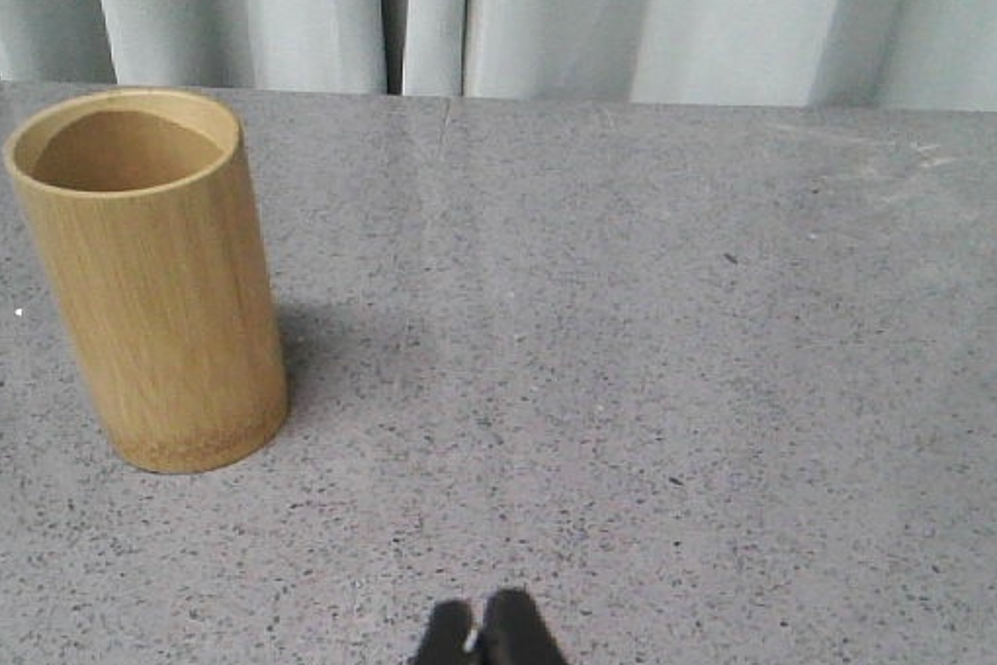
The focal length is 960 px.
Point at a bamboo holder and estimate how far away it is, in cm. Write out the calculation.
Position in the image: (198, 407)
Edge pixels: (103, 92), (238, 459)
Span in pixels = √((238 − 103)² + (459 − 92)²) = 391 px
Physical span ≈ 14.7 cm
Distance from the camera = focal length × physical span / span in pixels = 960 × 14.7 / 391 = 36.1 cm
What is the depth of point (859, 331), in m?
0.468
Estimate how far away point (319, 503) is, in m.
0.381
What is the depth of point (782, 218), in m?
0.546
